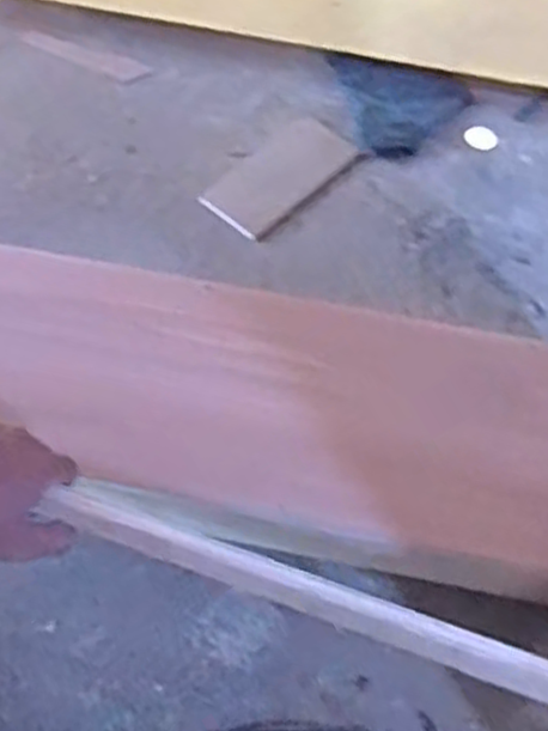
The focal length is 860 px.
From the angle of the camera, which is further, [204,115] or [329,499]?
[204,115]

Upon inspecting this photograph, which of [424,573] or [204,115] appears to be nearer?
[424,573]

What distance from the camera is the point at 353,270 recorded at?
110.6 cm

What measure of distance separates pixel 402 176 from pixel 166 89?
37.1 cm

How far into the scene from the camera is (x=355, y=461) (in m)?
0.872

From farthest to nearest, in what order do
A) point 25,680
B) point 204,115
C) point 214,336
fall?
point 204,115
point 214,336
point 25,680

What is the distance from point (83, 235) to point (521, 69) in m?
0.632

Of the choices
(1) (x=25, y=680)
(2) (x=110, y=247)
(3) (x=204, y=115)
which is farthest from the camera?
(3) (x=204, y=115)

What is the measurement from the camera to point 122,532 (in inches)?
24.83

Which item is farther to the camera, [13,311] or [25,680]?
[13,311]

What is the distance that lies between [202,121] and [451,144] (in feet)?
1.141

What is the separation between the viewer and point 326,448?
0.883 meters

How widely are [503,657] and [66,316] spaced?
0.602m

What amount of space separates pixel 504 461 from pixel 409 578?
15.2 centimetres

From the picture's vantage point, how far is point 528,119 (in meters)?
1.251

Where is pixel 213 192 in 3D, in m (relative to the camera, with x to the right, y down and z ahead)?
(-0.081, -0.232, 1.176)

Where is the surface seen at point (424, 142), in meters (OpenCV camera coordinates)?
(0.206, -0.304, 1.214)

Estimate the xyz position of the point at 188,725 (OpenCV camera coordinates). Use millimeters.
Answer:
(-83, 348, 808)

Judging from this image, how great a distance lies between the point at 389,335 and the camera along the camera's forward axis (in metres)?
0.948

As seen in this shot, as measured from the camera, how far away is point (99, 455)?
0.898 meters

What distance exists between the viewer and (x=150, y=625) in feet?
2.804

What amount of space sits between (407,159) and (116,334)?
0.501m

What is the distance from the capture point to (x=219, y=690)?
32.64 inches
